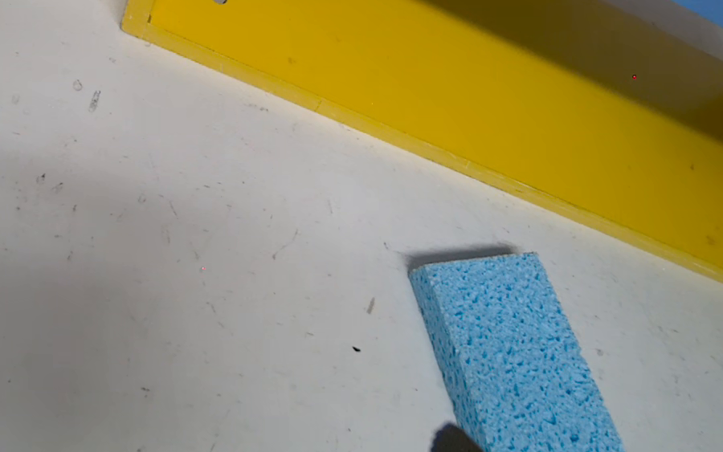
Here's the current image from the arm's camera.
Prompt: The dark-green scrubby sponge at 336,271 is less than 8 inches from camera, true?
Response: can't see any dark-green scrubby sponge

Prompt: How far is the loose light-blue sponge at 526,396 from me, looking through this camera? Give it in inches.
Response: approximately 11.4 inches

Prompt: Give an estimate of the distance between the surface at 423,116 and the surface at 369,361. Give it in inches.
Response: approximately 5.2 inches

Prompt: Relative to the camera, is the surface at 378,235 nearer than the surface at 635,258?
Response: yes

